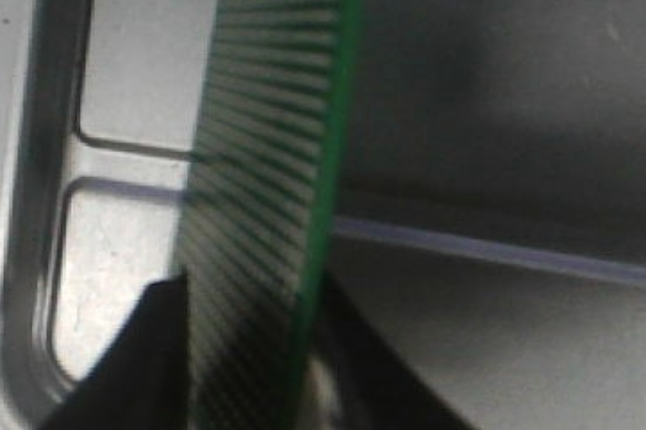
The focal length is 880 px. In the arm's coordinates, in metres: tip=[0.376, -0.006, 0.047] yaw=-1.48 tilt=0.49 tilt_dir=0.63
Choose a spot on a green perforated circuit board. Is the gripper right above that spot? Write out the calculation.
Green perforated circuit board: pixel (252, 238)
Going straight down, the gripper lands at: (243, 341)
Offset right in the picture ≈ 0.002 m
Offset up in the picture ≈ 0.013 m
Picture right, in the arm's axes = (cos(yaw), sin(yaw)) = (cos(-1.48), sin(-1.48)) = (0.091, -0.996)
Picture up, in the arm's axes = (-sin(yaw), cos(yaw)) = (0.996, 0.091)
Move = offset right · picture right + offset up · picture up = 0.002 · (0.091, -0.996) + 0.013 · (0.996, 0.091) = (0.013, -0.001) m
Target = tip + move = (0.376, -0.006) + (0.013, -0.001) = (0.389, -0.007) m
Length of the move = √(0.013² + (-0.001)²) = 0.013 m
Lined up (within 0.02 m)? 0.013 < 0.02, so yes
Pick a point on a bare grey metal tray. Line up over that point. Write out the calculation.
Bare grey metal tray: pixel (570, 206)
Going straight down, the gripper lands at: (243, 341)
Offset right in the picture ≈ 0.045 m
Offset up in the picture ≈ 0.015 m
Picture right, in the arm's axes = (cos(yaw), sin(yaw)) = (cos(-1.48), sin(-1.48)) = (0.091, -0.996)
Picture up, in the arm's axes = (-sin(yaw), cos(yaw)) = (0.996, 0.091)
Move = offset right · picture right + offset up · picture up = 0.045 · (0.091, -0.996) + 0.015 · (0.996, 0.091) = (0.019, -0.043) m
Target = tip + move = (0.376, -0.006) + (0.019, -0.043) = (0.395, -0.049) m
Length of the move = √(0.019² + (-0.043)²) = 0.047 m
Lined up before moving (within 0.02 m)? 0.047 ≥ 0.02, so no
